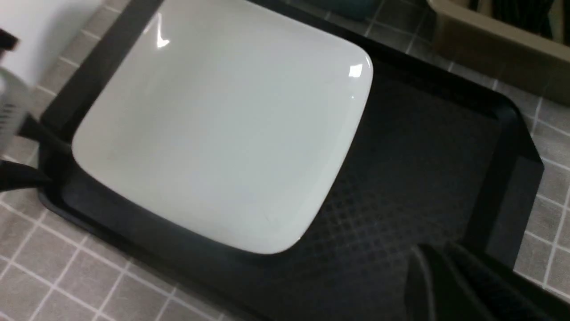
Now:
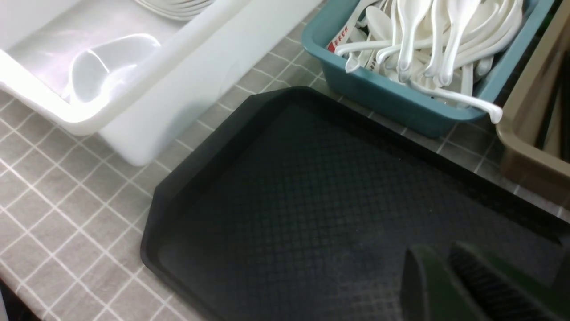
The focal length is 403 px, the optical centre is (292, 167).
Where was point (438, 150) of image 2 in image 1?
[366, 33]
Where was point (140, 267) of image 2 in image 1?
[44, 212]
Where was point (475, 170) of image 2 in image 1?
[407, 51]
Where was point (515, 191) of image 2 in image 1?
[450, 69]
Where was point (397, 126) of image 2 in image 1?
[319, 11]
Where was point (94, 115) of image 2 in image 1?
out of view
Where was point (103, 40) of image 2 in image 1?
out of view
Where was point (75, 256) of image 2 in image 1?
out of view
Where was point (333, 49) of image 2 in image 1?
out of view
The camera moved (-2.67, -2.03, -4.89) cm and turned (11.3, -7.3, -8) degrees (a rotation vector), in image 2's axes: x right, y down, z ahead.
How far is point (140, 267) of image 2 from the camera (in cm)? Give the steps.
In image 1: (44, 212)
Lens distortion: small
Without the rotation = (44, 212) rotated by (-11.3, 7.3, 8) degrees = (94, 258)
Disparity in x = 94 - 140 = -46 px
Pixels from centre = 94 - 292 = -198 px
Depth = (focal length × move right - pixels from centre × move ahead) / disparity = (403 × (-2.67) - (-198) × (-4.89)) / (-46) = (-1076.01 - 968.22) / (-46) = -2044.23 / (-46) = 44.4 cm
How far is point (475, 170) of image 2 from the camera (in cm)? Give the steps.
In image 1: (407, 51)
Lens distortion: small
Without the rotation = (407, 51) rotated by (-11.3, 7.3, 8) degrees = (470, 151)
Disparity in y = 151 - 170 = -19 px
Pixels from centre = 151 - 167 = -16 px
Depth = (focal length × move down - pixels from centre × move ahead) / disparity = (403 × (-2.03) - (-16) × (-4.89)) / (-19) = (-818.09 - 78.24) / (-19) = -896.33 / (-19) = 47.2 cm
